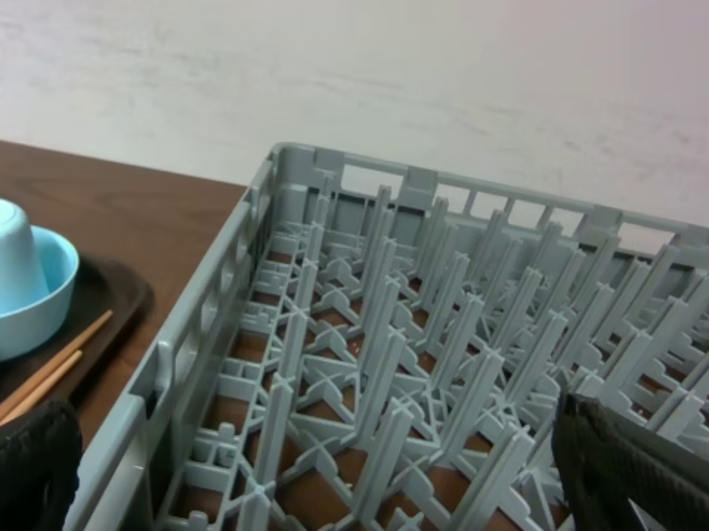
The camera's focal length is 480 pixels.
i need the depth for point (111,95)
Somewhere near 54.1 cm.
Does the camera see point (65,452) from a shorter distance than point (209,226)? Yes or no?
Yes
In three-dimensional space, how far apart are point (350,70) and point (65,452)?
Best guess: 52.1 cm.
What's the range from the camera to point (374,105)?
Its depth is about 55.7 cm.
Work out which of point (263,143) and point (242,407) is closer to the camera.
Point (242,407) is the nearer one.
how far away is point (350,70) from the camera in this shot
It's roughly 53.7 cm from the lens.
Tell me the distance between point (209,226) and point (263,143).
Close to 14.2 cm.
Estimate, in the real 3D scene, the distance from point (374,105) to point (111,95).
About 31.2 cm.
